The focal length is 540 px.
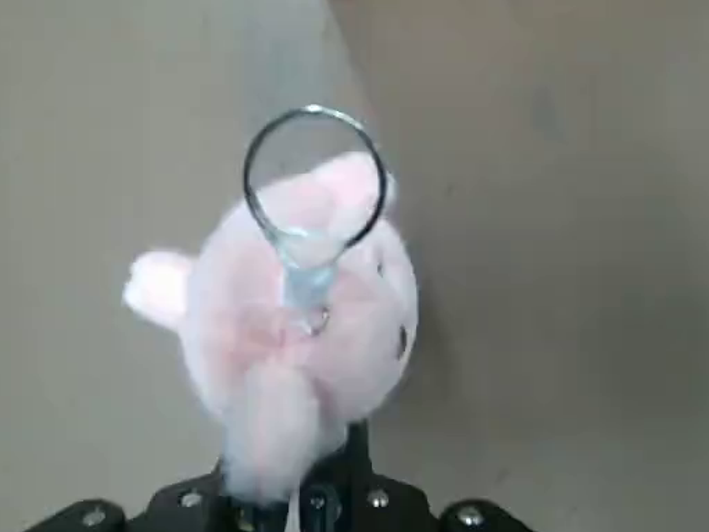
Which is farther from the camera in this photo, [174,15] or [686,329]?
[174,15]

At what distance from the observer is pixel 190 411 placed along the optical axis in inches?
14.45

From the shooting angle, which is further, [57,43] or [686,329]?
[57,43]

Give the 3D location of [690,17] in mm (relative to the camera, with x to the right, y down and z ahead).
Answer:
(243, -180, 395)

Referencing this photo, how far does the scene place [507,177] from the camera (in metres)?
0.38

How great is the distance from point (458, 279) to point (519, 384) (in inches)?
3.21

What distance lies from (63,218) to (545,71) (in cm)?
36.6

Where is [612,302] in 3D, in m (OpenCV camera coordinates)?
(0.177, 0.025, 0.372)

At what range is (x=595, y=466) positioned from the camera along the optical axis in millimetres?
361

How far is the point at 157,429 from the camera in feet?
1.20

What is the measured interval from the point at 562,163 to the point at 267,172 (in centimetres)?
21.0

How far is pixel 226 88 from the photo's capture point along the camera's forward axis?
0.39m

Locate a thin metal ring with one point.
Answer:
(247, 179)

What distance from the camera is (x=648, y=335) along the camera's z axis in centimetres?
37.0

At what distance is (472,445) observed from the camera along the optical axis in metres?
0.36

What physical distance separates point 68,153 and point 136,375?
0.17 metres

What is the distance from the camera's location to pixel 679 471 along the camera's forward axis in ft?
1.18
